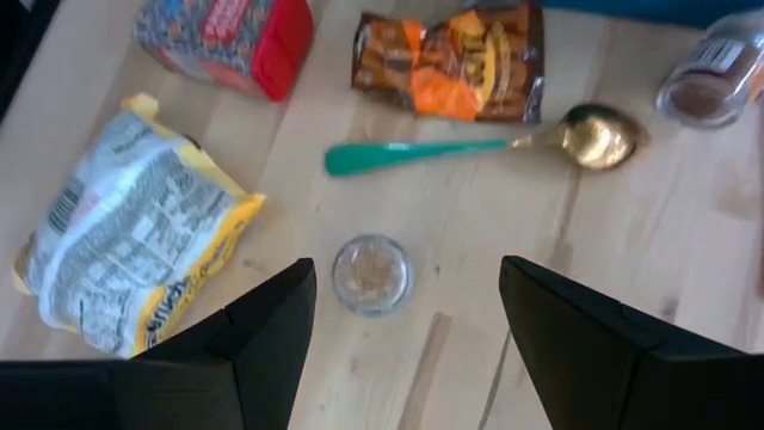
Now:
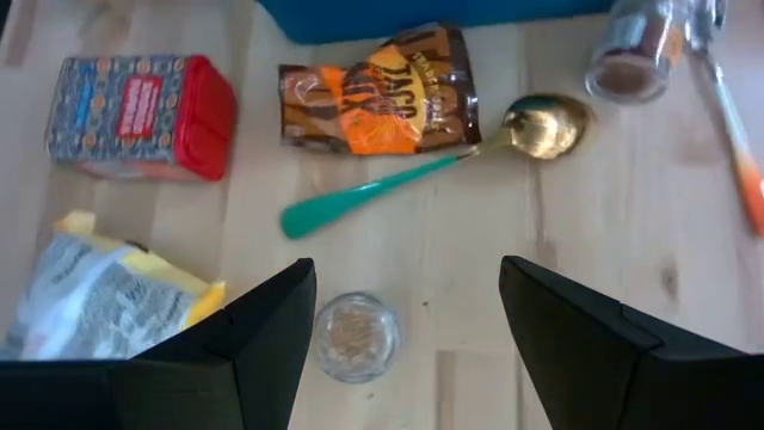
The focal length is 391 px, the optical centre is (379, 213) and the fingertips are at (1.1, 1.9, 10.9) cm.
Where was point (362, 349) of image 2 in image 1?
[377, 287]
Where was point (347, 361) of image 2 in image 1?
[361, 293]
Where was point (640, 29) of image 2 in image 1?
[734, 54]
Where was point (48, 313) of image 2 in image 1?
[105, 177]
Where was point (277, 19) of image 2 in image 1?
out of view
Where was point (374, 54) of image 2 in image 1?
[456, 16]
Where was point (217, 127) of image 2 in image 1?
[292, 50]
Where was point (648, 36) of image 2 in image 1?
[738, 63]
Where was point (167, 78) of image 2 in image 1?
out of view
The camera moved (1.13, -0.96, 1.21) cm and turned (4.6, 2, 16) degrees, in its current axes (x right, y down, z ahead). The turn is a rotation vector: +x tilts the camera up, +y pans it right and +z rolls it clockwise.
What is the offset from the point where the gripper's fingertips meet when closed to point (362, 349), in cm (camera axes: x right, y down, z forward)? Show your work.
Match in image 1: (377, 287)
Lens distortion: small
With the camera's turn undone = (377, 287) rotated by (-4.6, -2, -16) degrees = (389, 319)
Disparity in y = 319 - 349 = -30 px
Pixels from centre = 319 - 213 = 106 px
Depth = (focal length × move down - pixels from centre × move ahead) / disparity = (391 × (-0.96) - 106 × 1.21) / (-30) = (-375.36 - 128.26) / (-30) = -503.62 / (-30) = 16.8 cm
Right of the camera = (x - centre x) × depth / focal length = (362 - 379) × 16.8 / 391 = -0.7 cm
Down from the camera = (y - centre y) × depth / focal length = (349 - 213) × 16.8 / 391 = 5.8 cm
From the fingertips = (right, down, depth) - fingertips = (-0.7, 5.8, 16.8) - (1.1, 1.9, 10.9) = (-1.8, 3.9, 5.9) cm
Between the fingers? no
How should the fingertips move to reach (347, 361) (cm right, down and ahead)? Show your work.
Match in image 1: (361, 293)
Lens distortion: small
With the camera's turn undone = (361, 293) rotated by (-4.6, -2, -16) degrees = (375, 330)
Disparity in y = 330 - 361 = -31 px
Pixels from centre = 330 - 213 = 117 px
Depth = (focal length × move down - pixels from centre × move ahead) / disparity = (391 × (-0.96) - 117 × 1.21) / (-31) = (-375.36 - 141.57) / (-31) = -516.93 / (-31) = 16.7 cm
Right of the camera = (x - centre x) × depth / focal length = (347 - 379) × 16.7 / 391 = -1.4 cm
Down from the camera = (y - centre y) × depth / focal length = (361 - 213) × 16.7 / 391 = 6.3 cm
From the fingertips = (right, down, depth) - fingertips = (-1.4, 6.3, 16.7) - (1.1, 1.9, 10.9) = (-2.5, 4.4, 5.8) cm
Between the fingers? no
